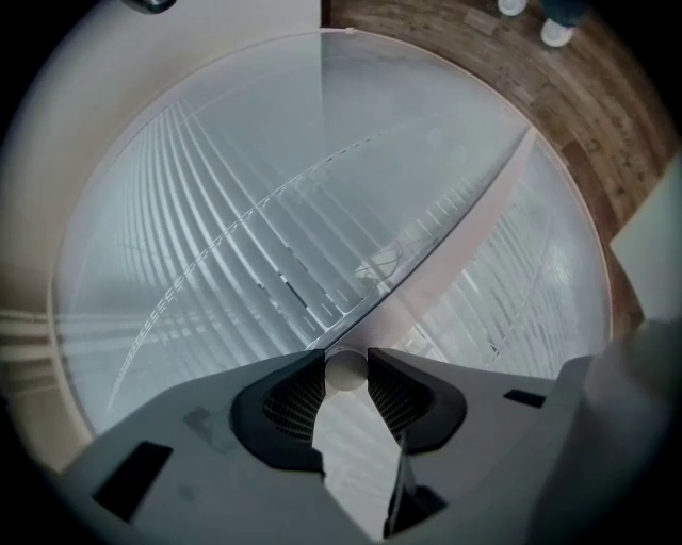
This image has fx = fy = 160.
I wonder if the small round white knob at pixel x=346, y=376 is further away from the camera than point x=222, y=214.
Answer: no
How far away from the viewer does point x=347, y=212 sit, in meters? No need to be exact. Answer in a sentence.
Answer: Along the camera's viewing axis, point x=347, y=212 is 0.15 m out.
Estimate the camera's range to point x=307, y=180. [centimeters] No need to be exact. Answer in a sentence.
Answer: Looking through the camera, point x=307, y=180 is about 16 cm away.
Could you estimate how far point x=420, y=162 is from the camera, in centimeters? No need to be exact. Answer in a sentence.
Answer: The estimated depth of point x=420, y=162 from the camera is 17 cm.
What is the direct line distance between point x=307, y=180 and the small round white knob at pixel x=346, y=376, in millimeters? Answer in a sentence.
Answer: The estimated distance from the small round white knob at pixel x=346, y=376 to point x=307, y=180 is 184 mm.
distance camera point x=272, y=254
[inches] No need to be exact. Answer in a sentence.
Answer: In this image, the depth of point x=272, y=254 is roughly 6 in.
